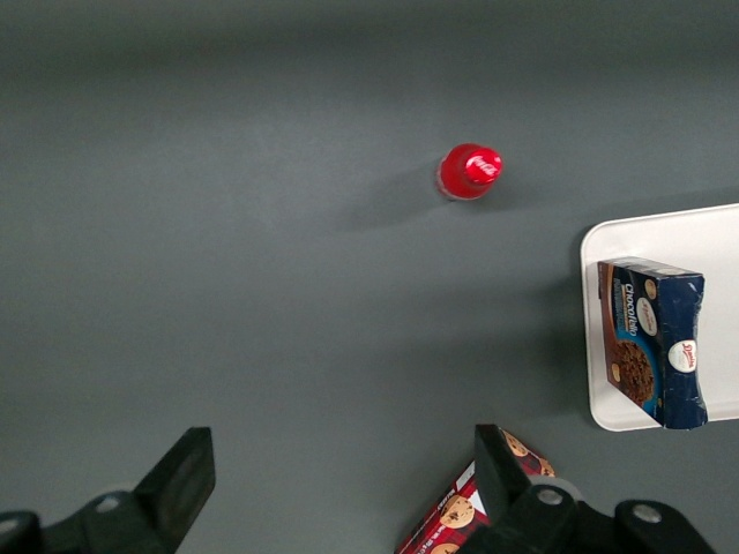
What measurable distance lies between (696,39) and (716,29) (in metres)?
0.020

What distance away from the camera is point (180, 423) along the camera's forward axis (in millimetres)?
540

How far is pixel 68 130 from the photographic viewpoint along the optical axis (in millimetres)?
498

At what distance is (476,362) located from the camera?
530mm

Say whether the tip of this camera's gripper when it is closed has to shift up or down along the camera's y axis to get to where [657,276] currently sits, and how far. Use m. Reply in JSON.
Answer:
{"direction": "up", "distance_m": 0.058}

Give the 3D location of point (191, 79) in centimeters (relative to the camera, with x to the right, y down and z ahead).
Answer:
(-20.0, -22.5, 49.1)

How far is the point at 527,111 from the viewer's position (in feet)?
1.605

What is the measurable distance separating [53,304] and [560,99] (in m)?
0.624

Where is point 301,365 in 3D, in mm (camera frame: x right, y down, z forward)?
(-84, 97, 529)

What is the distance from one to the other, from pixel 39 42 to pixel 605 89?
61.7 cm

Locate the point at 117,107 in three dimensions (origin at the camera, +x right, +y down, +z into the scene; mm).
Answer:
(-284, -195, 495)

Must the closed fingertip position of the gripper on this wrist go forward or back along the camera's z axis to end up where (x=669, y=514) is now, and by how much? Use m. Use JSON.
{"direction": "back", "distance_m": 0.071}

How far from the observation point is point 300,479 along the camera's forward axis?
55.0 centimetres

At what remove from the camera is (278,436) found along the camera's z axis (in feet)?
1.779

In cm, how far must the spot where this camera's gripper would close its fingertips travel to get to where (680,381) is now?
35.1

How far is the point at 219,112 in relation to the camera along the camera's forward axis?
1.623ft

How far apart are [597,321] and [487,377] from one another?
141 millimetres

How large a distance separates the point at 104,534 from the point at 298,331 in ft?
1.420

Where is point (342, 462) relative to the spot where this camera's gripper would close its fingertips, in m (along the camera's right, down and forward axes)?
(-0.025, 0.167, 0.383)

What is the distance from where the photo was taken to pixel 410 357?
529 mm

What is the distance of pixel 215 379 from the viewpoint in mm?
532

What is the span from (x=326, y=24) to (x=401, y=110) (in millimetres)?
122
